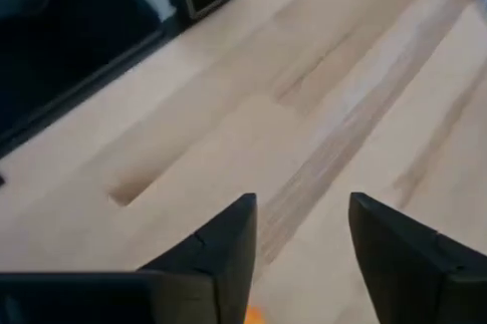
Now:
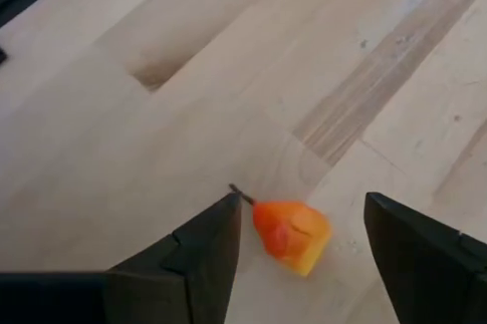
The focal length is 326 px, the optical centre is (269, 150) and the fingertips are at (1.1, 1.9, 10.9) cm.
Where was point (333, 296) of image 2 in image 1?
out of view
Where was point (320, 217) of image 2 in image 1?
[255, 312]
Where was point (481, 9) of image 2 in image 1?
[380, 134]
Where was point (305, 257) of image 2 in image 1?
out of view
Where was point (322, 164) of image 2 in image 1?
[262, 261]
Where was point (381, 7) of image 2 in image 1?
[306, 132]
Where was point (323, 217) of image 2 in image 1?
[258, 310]
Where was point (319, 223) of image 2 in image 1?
[254, 316]
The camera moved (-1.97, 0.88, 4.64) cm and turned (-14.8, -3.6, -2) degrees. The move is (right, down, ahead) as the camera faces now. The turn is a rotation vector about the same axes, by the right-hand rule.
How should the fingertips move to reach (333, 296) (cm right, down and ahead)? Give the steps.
In image 1: out of view, so can't triangulate
Depth ≈ 14.0 cm
Right of the camera = (x - centre x) * depth / focal length = (333 - 269) * 14.0 / 326 = 2.7 cm
Down from the camera = (y - centre y) * depth / focal length = (296 - 150) * 14.0 / 326 = 6.3 cm
From the fingertips = (right, down, depth) - fingertips = (2.7, 6.3, 14.0) - (1.1, 1.9, 10.9) = (1.6, 4.4, 3.1) cm
Would the fingertips close on that exact spot? no
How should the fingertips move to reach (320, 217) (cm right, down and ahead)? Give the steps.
In image 1: (255, 312)
Lens distortion: small
Corrected for the turn = (255, 312) rotated by (14.8, 3.6, 2) degrees = (272, 217)
Parallax in x = 272 - 320 = -48 px
Pixels from centre = 272 - 269 = 3 px
Depth = (focal length * move right - pixels from centre * move ahead) / parallax = (326 * (-1.97) - 3 * 4.64) / (-48) = (-642.22 - 13.92) / (-48) = -656.14 / (-48) = 13.7 cm
Right of the camera = (x - centre x) * depth / focal length = (320 - 269) * 13.7 / 326 = 2.1 cm
Down from the camera = (y - centre y) * depth / focal length = (217 - 150) * 13.7 / 326 = 2.8 cm
From the fingertips = (right, down, depth) - fingertips = (2.1, 2.8, 13.7) - (1.1, 1.9, 10.9) = (1.0, 0.9, 2.8) cm
Would the fingertips close on that exact spot? no
